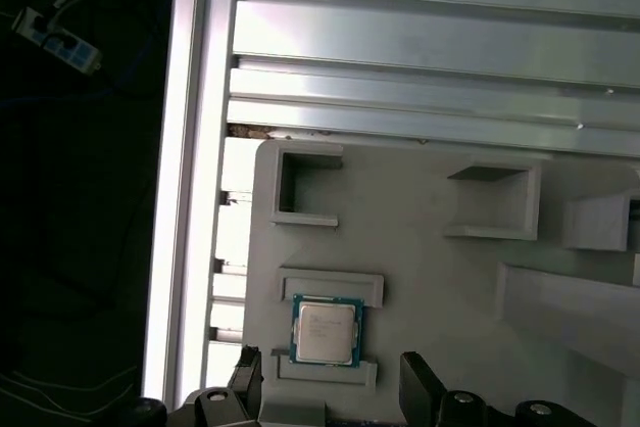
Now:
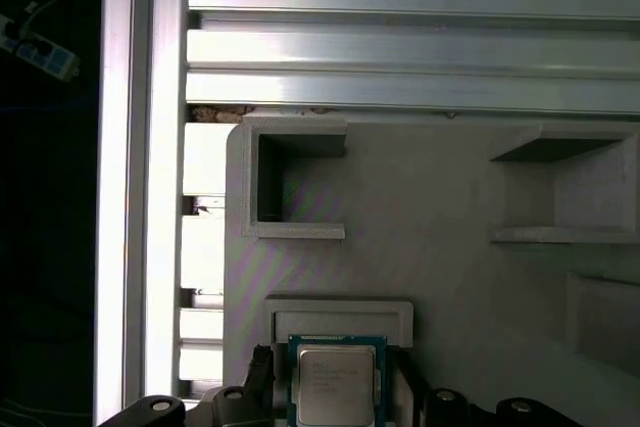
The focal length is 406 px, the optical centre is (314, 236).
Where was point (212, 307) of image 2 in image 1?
[238, 274]
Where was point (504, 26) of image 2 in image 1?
[464, 79]
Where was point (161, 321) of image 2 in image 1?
[199, 283]
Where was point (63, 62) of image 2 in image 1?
[87, 56]
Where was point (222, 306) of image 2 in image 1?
[245, 273]
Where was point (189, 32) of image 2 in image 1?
[232, 70]
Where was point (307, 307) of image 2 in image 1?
[308, 275]
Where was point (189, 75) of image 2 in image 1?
[230, 101]
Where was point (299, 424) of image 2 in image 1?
[298, 358]
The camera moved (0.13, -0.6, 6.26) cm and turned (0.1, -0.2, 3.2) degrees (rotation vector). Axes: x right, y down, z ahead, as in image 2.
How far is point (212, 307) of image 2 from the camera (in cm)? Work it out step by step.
Match in image 1: (238, 274)
Lens distortion: small
Corrected for the turn = (238, 274) rotated by (-0.1, 0.2, -3.2) degrees = (242, 279)
Parallax in x = 242 - 212 = 30 px
Pixels from centre = 242 - 314 = -72 px
Depth = (focal length · move right - pixels from centre · move ahead) / parallax = (406 · 0.13 - (-72) · 6.26) / 30 = (52.78 - (-450.72)) / 30 = 503.5 / 30 = 16.8 cm
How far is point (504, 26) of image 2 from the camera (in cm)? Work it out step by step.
Match in image 1: (464, 79)
Lens distortion: small
Corrected for the turn = (464, 79) rotated by (-0.1, 0.2, -3.2) degrees = (457, 71)
Parallax in x = 457 - 504 = -47 px
Pixels from centre = 457 - 314 = 143 px
Depth = (focal length · move right - pixels from centre · move ahead) / parallax = (406 · 0.13 - 143 · 6.26) / (-47) = (52.78 - 895.18) / (-47) = -842.4 / (-47) = 17.9 cm
